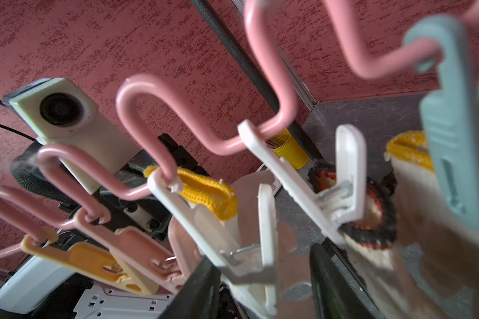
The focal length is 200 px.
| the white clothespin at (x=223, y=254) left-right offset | 1.7 cm to the left. |
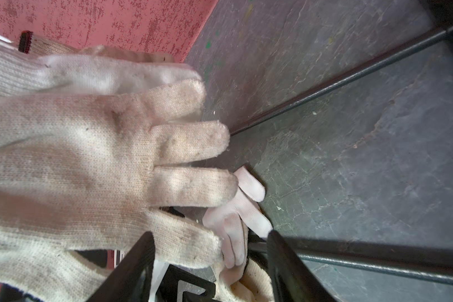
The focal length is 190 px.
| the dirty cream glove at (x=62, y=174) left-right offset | 9.3 cm to the left. |
